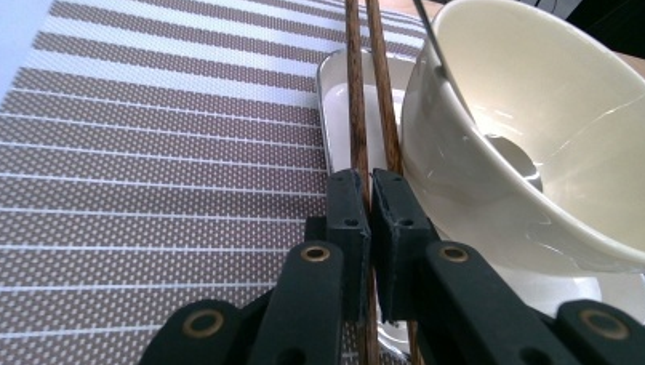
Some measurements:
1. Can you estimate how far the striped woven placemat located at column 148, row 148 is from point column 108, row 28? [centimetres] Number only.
7.3
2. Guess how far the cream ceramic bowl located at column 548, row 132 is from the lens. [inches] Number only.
7.0
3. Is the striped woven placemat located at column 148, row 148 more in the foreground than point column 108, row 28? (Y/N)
Y
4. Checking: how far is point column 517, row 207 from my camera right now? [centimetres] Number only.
9.7
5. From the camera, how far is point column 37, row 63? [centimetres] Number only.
14.5
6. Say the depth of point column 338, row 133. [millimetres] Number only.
172
